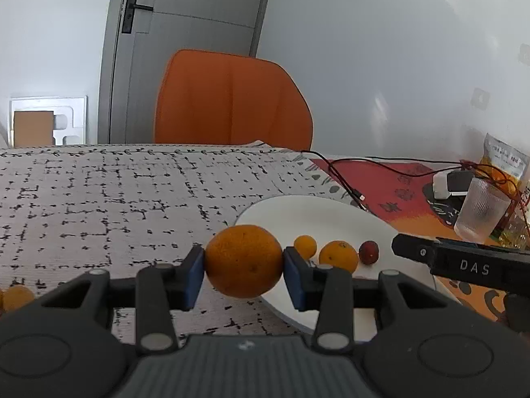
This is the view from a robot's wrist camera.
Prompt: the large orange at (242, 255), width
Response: 35 mm

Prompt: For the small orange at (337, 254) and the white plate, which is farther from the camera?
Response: the white plate

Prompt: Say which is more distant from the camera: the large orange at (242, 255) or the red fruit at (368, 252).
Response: the red fruit

